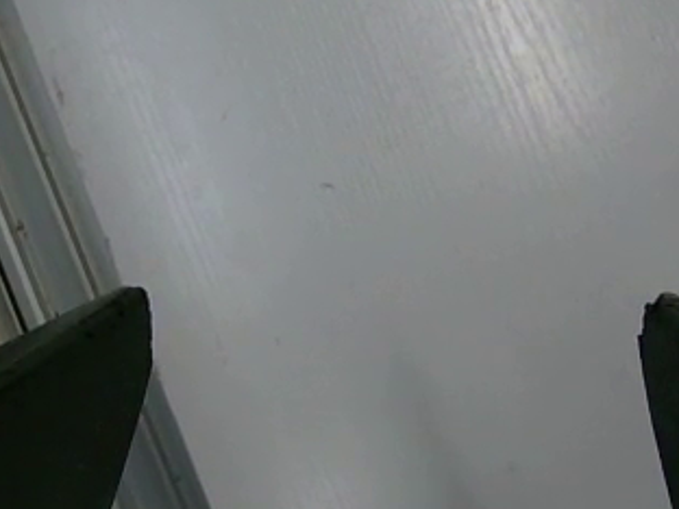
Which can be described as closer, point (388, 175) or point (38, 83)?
point (388, 175)

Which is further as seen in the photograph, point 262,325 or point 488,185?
point 262,325

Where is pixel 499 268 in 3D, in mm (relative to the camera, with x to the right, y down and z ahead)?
(69, 6, 363)

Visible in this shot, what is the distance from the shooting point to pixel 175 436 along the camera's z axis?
409 mm

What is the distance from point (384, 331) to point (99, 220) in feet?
0.47

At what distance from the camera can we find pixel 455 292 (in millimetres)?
368

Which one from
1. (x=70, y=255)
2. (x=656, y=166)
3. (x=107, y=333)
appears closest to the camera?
(x=107, y=333)

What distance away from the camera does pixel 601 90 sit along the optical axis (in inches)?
13.66

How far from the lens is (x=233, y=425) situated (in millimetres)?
399

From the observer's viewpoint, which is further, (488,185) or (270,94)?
(270,94)

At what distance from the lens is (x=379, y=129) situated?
0.37m

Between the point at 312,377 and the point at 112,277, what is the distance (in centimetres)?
10.7

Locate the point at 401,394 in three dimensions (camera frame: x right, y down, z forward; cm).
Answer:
(2.8, 6.1, 37.7)

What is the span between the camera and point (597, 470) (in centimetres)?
35.7

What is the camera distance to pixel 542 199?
35.6 cm

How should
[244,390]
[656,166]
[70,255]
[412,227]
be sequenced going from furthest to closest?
[70,255] → [244,390] → [412,227] → [656,166]

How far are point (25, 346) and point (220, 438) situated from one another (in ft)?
0.96

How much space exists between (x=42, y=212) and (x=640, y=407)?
11.50 inches

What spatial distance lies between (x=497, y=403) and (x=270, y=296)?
0.11 meters

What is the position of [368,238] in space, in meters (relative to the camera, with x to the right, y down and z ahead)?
(0.014, -0.007, 0.377)

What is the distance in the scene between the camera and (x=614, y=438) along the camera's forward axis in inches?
13.93

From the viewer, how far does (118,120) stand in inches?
16.00

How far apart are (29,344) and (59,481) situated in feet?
0.06
